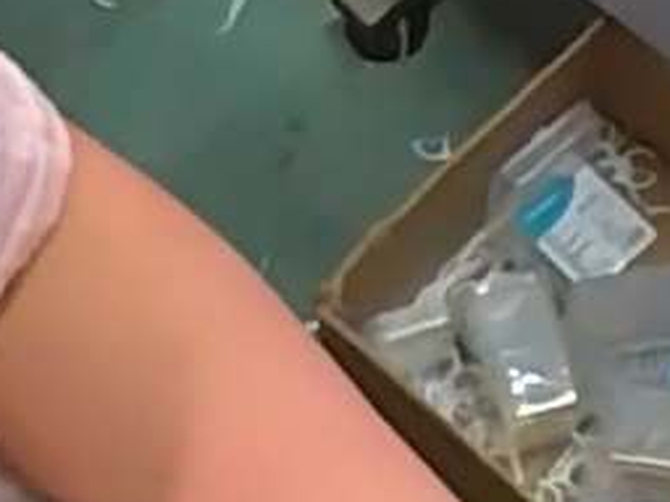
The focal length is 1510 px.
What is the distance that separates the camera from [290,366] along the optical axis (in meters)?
0.420

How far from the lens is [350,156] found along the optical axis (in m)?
1.034

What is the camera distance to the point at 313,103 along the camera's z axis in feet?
3.460

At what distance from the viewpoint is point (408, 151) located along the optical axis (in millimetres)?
1031

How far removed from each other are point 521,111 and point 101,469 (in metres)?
0.520

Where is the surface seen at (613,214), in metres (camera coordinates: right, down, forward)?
(0.174, -0.023, 0.935)

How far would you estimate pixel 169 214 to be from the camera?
0.441 metres

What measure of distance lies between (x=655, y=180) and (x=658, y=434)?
19.1cm

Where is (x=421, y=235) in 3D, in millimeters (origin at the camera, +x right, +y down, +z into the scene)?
(52, -9, 905)

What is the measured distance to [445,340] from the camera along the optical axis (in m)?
0.956

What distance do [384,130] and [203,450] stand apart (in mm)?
651

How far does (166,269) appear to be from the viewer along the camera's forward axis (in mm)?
425

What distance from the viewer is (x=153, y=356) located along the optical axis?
1.345 ft

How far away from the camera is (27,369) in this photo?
0.412 m

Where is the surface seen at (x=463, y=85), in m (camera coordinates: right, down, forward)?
(0.089, -0.115, 1.044)
